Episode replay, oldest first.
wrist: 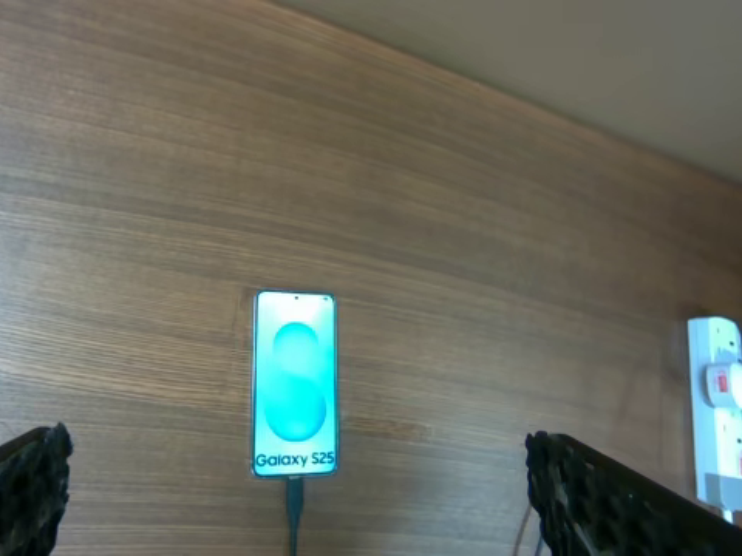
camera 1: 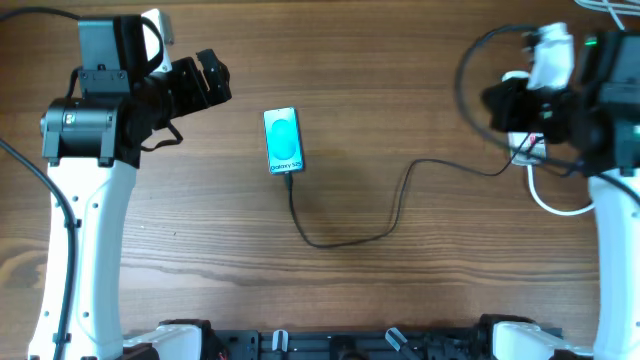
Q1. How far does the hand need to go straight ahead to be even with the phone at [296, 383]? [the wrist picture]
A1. 25.6cm

